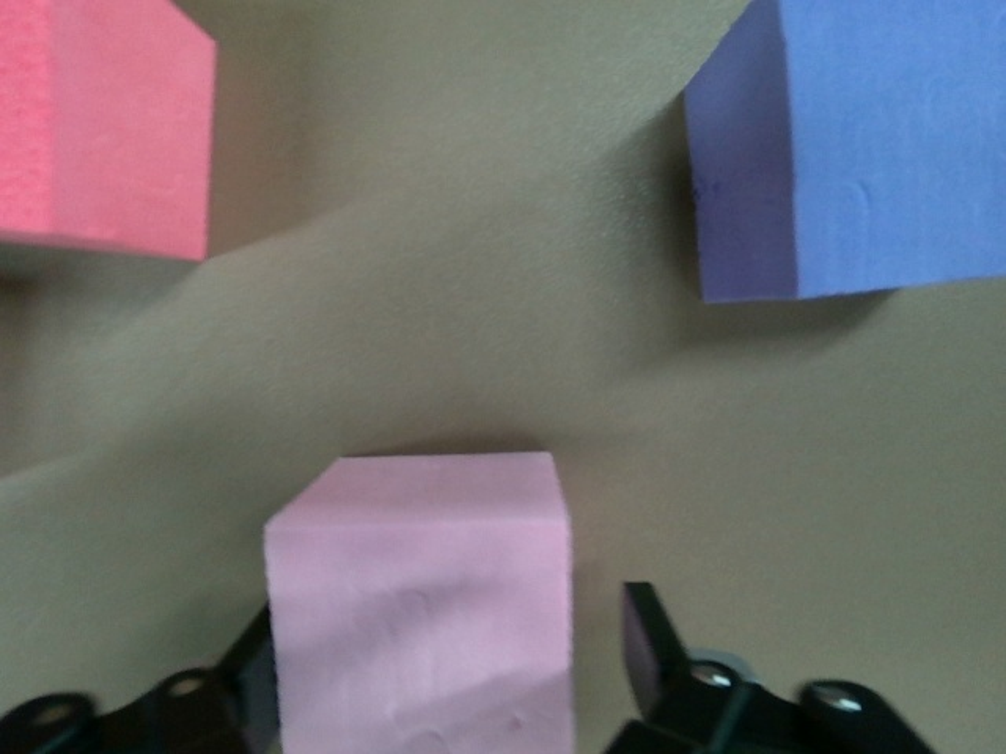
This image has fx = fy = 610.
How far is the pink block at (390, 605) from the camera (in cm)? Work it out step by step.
Physical span ~ 5.9 cm
Edges: (271, 608), (569, 603)
Span in pixels = sqrt((569 - 271)**2 + (608 - 603)**2) = 298 px
Distance from the camera = focal length * physical span / span in pixels = 610 * 5.9 / 298 = 12.1 cm
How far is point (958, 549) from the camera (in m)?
0.18
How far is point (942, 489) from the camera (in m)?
0.18
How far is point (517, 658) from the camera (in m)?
0.12
